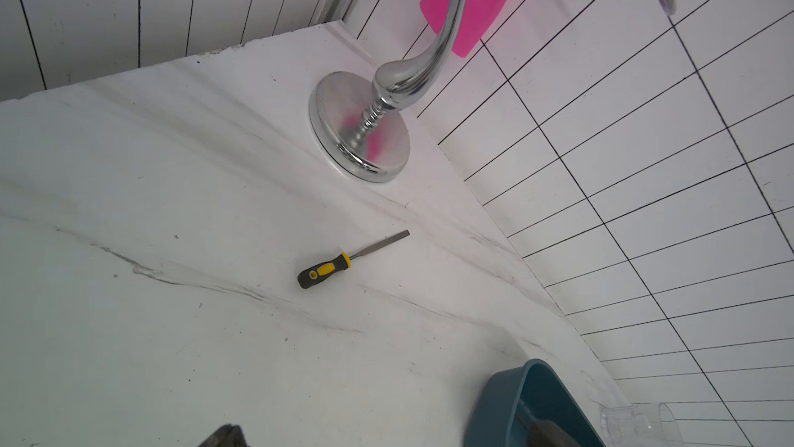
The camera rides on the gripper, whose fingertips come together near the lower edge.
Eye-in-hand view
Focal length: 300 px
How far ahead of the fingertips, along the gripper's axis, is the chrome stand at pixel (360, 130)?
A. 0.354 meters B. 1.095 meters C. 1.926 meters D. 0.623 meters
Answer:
A. 0.354 meters
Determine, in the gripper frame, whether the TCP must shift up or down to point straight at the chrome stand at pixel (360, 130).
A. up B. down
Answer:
A. up
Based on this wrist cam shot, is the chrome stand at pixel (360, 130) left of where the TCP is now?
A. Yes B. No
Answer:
A. Yes
